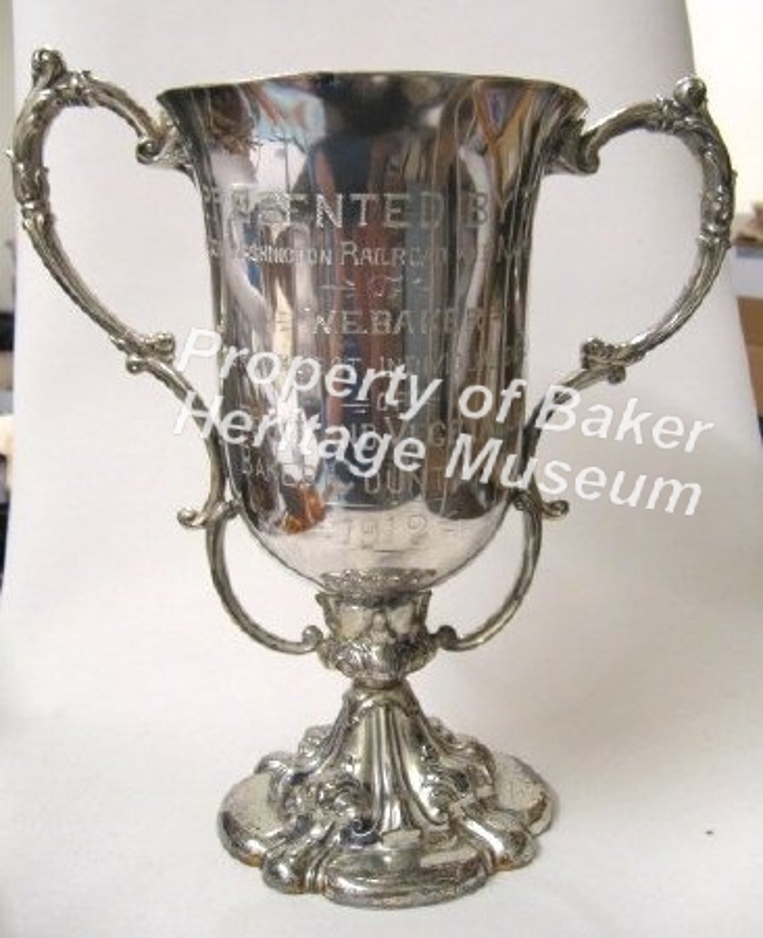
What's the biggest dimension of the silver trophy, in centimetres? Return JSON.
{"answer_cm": 26.7}
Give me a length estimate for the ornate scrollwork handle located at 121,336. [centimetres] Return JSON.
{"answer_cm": 20.7}
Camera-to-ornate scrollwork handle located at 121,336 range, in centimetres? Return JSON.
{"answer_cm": 63.4}
